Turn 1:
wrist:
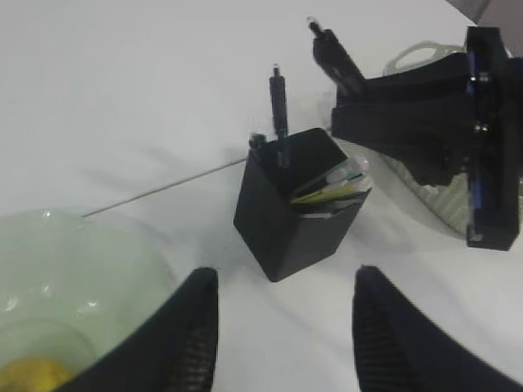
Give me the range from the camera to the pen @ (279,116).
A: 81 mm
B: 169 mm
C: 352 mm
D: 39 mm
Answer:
C
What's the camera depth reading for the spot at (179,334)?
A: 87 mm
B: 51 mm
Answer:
A
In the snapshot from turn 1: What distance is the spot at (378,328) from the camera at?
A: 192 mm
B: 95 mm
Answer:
B
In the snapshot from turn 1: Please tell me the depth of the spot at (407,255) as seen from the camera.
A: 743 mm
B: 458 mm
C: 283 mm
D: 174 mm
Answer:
B
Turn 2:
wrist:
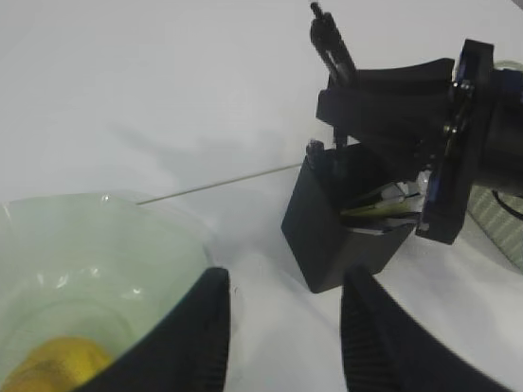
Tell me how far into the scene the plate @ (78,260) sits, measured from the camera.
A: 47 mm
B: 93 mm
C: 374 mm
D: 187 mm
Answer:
C
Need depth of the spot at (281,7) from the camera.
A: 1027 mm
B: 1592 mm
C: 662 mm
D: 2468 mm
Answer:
C
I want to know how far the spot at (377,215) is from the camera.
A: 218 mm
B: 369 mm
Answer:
B
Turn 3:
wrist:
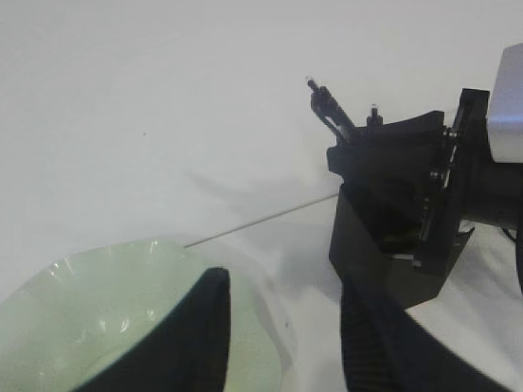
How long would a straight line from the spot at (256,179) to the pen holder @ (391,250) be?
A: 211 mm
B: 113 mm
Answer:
A
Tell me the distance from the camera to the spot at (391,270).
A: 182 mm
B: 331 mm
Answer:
B
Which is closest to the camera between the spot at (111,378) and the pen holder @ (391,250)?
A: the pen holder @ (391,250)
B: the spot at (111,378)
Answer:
B
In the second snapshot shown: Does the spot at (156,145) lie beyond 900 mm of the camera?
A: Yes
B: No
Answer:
B
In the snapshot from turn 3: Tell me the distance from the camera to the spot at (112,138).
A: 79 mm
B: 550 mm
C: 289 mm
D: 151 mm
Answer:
B
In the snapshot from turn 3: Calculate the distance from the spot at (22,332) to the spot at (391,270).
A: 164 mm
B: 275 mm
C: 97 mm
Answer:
B
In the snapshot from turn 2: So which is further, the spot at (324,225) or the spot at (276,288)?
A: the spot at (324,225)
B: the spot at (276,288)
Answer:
B
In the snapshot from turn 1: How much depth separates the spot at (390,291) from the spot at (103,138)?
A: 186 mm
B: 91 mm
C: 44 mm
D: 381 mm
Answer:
D
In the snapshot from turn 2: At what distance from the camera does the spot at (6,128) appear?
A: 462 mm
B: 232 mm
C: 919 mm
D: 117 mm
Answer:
A
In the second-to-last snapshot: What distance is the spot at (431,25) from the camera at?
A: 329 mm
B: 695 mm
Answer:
B
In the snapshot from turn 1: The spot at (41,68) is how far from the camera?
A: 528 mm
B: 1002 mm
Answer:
A
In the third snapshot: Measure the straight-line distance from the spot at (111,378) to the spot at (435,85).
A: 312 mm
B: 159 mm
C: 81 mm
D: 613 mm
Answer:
D
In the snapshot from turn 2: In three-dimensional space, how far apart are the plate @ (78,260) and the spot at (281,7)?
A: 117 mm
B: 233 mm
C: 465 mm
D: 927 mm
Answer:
C
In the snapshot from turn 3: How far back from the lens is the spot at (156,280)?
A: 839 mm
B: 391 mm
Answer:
B
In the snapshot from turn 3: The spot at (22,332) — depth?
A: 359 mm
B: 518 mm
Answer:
A
